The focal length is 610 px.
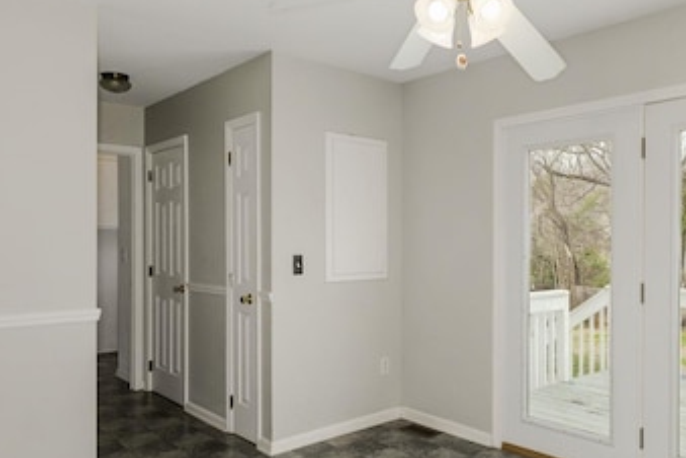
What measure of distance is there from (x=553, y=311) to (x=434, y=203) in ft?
3.84

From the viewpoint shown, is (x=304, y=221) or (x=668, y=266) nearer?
(x=668, y=266)

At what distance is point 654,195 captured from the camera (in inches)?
113

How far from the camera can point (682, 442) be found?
2.75 meters

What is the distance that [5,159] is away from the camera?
3.00 metres

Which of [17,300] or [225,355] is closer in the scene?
[17,300]

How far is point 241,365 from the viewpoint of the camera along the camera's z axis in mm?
4148

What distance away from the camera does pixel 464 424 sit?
3908 millimetres

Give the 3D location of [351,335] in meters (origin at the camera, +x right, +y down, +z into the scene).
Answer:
(0.08, 0.73, 4.17)

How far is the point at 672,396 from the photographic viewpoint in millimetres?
2786

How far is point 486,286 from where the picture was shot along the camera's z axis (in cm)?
375

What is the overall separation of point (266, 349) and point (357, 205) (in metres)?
1.12

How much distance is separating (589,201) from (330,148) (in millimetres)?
1706

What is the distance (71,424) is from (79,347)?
1.19ft

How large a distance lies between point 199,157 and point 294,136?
106cm

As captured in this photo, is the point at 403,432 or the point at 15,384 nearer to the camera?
the point at 15,384

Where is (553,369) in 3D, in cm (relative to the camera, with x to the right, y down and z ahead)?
(124, 83, 340)

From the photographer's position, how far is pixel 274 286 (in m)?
3.82

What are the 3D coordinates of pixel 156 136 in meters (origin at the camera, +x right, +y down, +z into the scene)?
(-1.47, -0.74, 5.30)

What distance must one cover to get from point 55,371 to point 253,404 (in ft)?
4.18

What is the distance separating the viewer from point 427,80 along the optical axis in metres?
4.24
